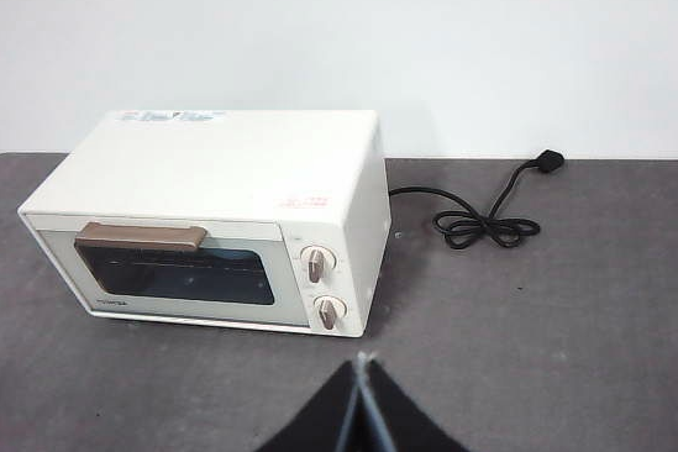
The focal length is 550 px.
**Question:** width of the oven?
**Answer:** 25.9 cm.

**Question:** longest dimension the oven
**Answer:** 42.3 cm.

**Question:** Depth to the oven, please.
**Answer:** 54.3 cm.

